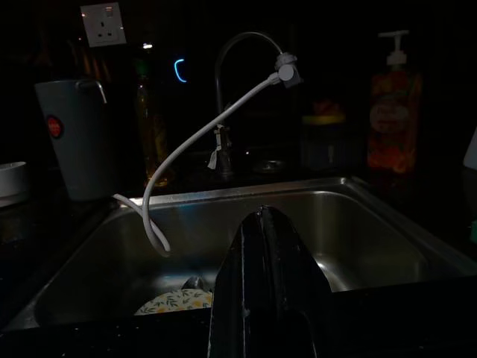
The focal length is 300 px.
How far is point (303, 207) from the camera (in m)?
0.64
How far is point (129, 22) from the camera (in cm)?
64.7
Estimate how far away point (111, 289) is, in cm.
56.5
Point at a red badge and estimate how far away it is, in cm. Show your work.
Position in the image: (55, 126)
Opposite edges: (53, 115), (58, 137)
Apparent span = √((58 - 53)² + (137 - 115)²) = 23 px
Physical span ≈ 4.1 cm
Depth = focal length · physical span / apparent span = 300 · 4.1 / 23 = 53.5 cm
